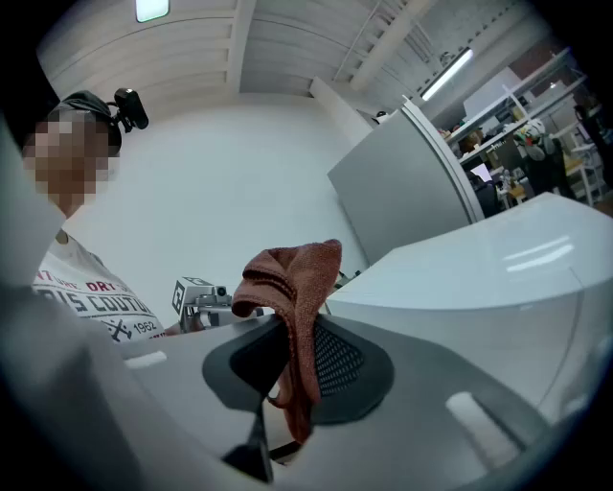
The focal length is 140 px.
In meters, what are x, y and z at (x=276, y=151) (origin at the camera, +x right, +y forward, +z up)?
(-0.194, 0.872, 0.616)

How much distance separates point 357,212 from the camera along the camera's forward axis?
2.347 feet

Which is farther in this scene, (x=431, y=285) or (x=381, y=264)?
(x=381, y=264)

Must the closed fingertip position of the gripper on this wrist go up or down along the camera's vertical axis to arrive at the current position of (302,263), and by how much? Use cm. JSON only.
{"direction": "up", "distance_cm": 3.8}

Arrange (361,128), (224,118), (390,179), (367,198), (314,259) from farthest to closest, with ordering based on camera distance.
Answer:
(361,128) > (224,118) > (367,198) > (390,179) > (314,259)

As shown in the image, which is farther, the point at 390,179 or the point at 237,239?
the point at 237,239

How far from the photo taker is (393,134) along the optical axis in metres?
0.464

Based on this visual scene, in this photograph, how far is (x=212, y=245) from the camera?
0.610 m

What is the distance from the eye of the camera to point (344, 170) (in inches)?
27.41

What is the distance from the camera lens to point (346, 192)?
2.399 ft

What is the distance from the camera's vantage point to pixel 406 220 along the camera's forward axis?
21.30 inches

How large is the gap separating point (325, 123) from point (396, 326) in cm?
162.6

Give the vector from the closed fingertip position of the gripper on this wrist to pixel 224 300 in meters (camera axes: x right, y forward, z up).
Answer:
(-0.146, 0.138, -0.058)

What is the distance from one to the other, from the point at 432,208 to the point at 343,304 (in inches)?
20.89

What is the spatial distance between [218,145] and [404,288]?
3.696 feet

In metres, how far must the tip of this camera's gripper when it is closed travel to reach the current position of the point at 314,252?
0.048

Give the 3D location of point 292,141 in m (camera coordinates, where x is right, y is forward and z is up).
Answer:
(-0.093, 0.946, 0.750)

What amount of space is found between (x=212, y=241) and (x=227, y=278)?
0.191 m

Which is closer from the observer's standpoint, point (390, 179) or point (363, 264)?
point (390, 179)

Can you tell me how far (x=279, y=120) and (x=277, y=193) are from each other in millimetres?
746

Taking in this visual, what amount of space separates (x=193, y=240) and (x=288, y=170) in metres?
0.675

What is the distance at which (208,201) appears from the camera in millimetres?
649

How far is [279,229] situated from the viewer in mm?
743

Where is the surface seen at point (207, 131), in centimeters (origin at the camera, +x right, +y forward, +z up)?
(-67.1, 73.5, 76.0)

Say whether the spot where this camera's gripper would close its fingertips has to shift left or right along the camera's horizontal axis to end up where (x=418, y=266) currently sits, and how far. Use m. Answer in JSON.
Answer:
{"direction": "right", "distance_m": 0.210}

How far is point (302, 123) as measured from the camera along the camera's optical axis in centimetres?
105.2

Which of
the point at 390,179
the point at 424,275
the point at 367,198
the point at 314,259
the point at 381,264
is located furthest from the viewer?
the point at 367,198
